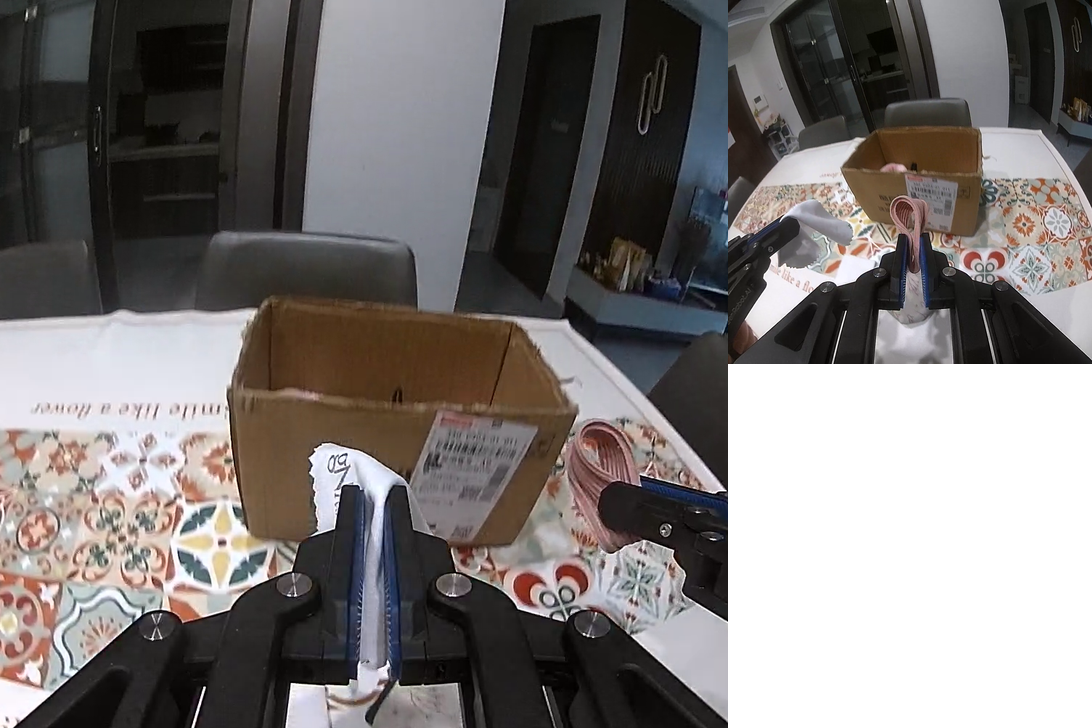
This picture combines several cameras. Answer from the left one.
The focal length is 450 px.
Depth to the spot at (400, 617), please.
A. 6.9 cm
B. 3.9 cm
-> A.
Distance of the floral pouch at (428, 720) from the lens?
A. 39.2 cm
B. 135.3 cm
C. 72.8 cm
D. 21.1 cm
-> D.
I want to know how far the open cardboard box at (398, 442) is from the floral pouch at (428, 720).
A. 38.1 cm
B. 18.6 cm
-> B.
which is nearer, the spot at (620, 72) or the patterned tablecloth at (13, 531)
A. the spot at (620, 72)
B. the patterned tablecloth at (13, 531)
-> B.
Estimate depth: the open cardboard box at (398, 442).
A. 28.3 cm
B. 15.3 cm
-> A.
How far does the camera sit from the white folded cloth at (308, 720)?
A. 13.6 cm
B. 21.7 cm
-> B.
